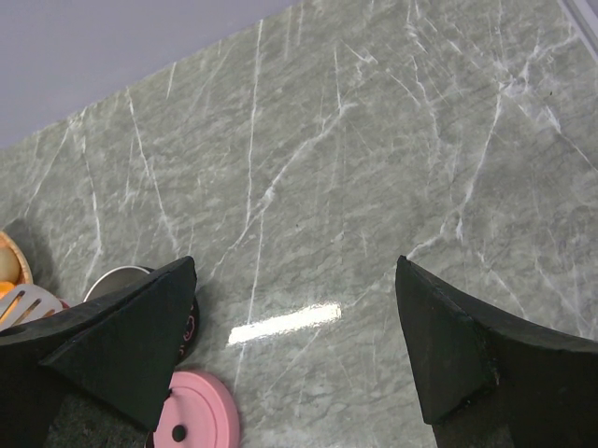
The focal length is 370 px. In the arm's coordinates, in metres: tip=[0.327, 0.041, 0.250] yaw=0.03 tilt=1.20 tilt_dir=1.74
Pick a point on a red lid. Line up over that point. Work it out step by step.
Red lid: at (200, 417)
Where the gripper would land: (386, 307)
Gap right in the picture ≈ -0.194 m
Gap up in the picture ≈ -0.109 m
Picture right, in the arm's axes = (cos(yaw), sin(yaw)) = (cos(0.03), sin(0.03)) = (1.000, 0.030)
Picture up, in the arm's axes = (-sin(yaw), cos(yaw)) = (-0.030, 1.000)
Move = gap right · picture right + gap up · picture up = -0.194 · (1.000, 0.030) + (-0.109) · (-0.030, 1.000) = (-0.191, -0.115) m
Target = tip + move = (0.327, 0.041) + (-0.191, -0.115) = (0.136, -0.074) m
Distance to move = √((-0.191)² + (-0.115)²) = 0.223 m
Already lined up (within 0.02 m)? 0.223 ≥ 0.02, so no
